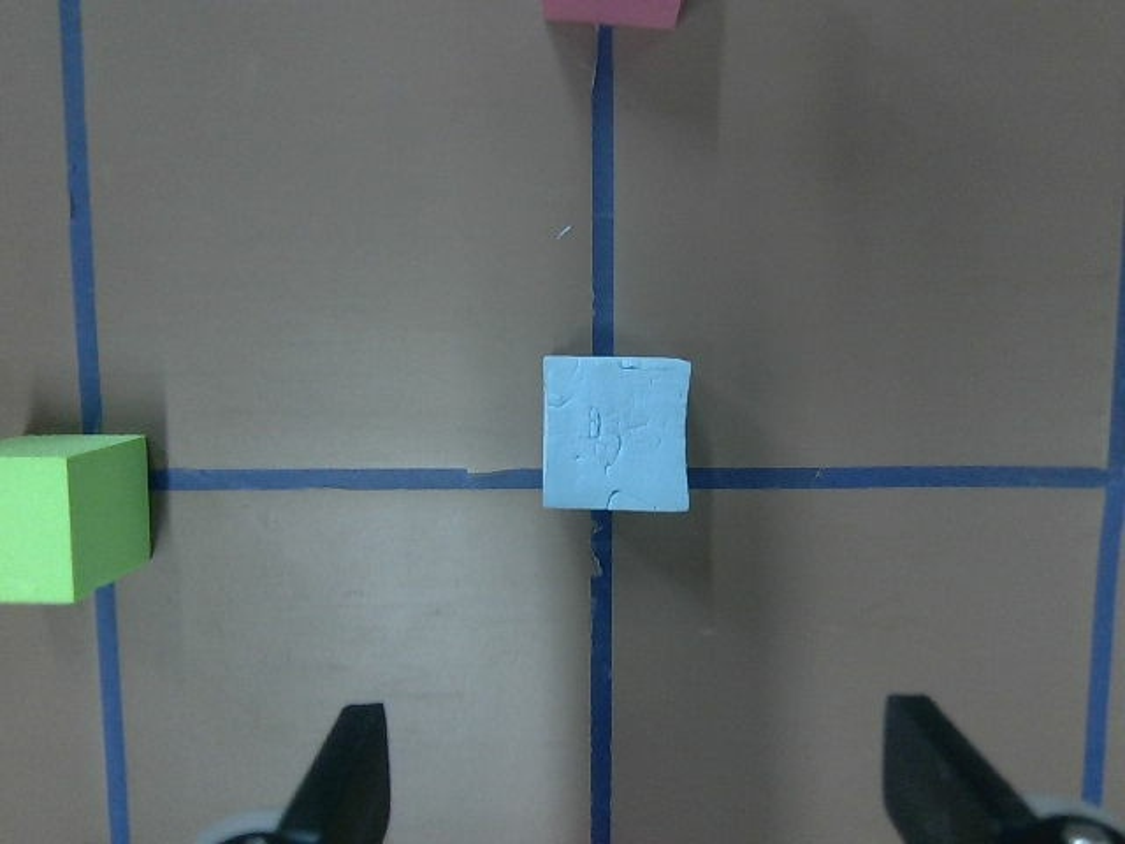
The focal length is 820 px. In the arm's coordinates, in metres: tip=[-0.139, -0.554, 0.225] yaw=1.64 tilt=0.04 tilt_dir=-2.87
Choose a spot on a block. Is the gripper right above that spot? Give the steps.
Block: at (72, 491)
Going straight down, the gripper lands at: (601, 512)
Gap right in the picture ≈ -0.216 m
Gap up in the picture ≈ 0.024 m
Picture right, in the arm's axes = (cos(yaw), sin(yaw)) = (cos(1.64), sin(1.64)) = (-0.069, 0.998)
Picture up, in the arm's axes = (-sin(yaw), cos(yaw)) = (-0.998, -0.069)
Move = gap right · picture right + gap up · picture up = -0.216 · (-0.069, 0.998) + 0.024 · (-0.998, -0.069) = (-0.009, -0.217) m
Goal = tip + move = (-0.139, -0.554) + (-0.009, -0.217) = (-0.148, -0.771) m
Distance to move = √((-0.009)² + (-0.217)²) = 0.217 m
Lined up (within 0.02 m)? 0.217 ≥ 0.02, so no
